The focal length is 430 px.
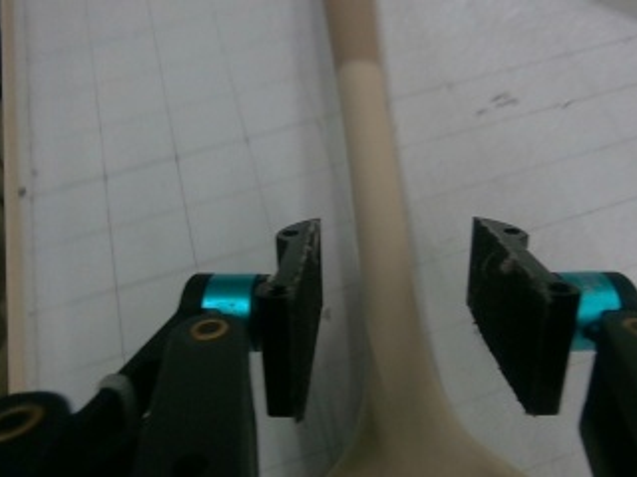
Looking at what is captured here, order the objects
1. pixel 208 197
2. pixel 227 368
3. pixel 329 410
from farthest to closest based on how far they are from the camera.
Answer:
pixel 208 197 → pixel 329 410 → pixel 227 368

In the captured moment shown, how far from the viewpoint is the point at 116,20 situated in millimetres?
172

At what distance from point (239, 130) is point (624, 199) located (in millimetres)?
126

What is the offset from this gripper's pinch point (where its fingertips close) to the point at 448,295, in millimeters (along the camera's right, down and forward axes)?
(20, 10, 11)

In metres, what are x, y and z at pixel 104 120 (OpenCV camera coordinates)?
(-0.074, -0.041, 0.155)

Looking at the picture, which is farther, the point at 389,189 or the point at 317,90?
the point at 317,90

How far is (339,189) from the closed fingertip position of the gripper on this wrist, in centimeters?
3.6

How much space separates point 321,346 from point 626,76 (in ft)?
0.462

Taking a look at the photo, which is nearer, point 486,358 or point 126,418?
point 126,418

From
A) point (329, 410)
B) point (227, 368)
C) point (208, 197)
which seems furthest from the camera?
point (208, 197)

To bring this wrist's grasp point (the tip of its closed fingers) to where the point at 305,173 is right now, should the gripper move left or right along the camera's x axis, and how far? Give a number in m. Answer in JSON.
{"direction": "left", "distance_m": 0.021}

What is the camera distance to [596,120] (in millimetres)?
139

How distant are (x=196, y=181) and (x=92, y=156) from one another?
0.038m

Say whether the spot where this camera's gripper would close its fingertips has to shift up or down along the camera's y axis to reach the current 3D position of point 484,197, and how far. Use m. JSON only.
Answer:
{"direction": "up", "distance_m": 0.019}

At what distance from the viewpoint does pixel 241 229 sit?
135 mm

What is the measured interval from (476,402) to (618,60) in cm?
13.1

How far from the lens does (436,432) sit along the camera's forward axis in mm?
86

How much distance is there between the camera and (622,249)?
12.2cm

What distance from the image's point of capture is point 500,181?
134 millimetres

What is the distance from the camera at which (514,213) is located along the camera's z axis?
12.9 cm

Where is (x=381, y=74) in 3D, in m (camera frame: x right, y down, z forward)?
(0.022, -0.058, 0.152)

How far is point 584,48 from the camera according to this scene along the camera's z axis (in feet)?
0.492

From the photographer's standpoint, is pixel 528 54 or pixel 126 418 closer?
pixel 126 418

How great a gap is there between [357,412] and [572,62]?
14.0 centimetres

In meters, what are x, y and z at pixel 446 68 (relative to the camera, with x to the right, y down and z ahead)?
(0.046, -0.061, 0.151)

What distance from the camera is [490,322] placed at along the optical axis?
8.3 cm

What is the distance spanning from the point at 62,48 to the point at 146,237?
8.9cm
